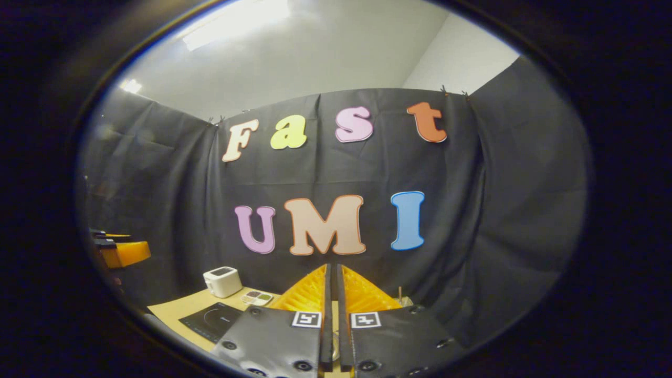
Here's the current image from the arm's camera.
Query: is the surface at <428, 277> further away than 0.5 m from cam
A: No B: Yes
Result: B
Query: Depth to the surface at <287, 114>, please.
A: 0.876 m B: 0.295 m C: 0.424 m D: 0.609 m
Result: A
Query: What is the Euclidean distance between the surface at <231, 272> and the surface at <428, 203>?
A: 2.537 m B: 1.160 m
Result: B
Query: Where along the depth axis is the surface at <333, 174>, counting from the camera?
A: 0.258 m B: 0.456 m C: 0.146 m D: 0.805 m
Result: D
Query: Distance between the surface at <333, 174> and the surface at <441, 178> please
A: 0.553 m B: 0.259 m C: 1.180 m
Result: A
Query: What is the distance between the surface at <428, 277> and the surface at <287, 114>, measured point to point?
A: 0.610 m B: 1.307 m
Result: B
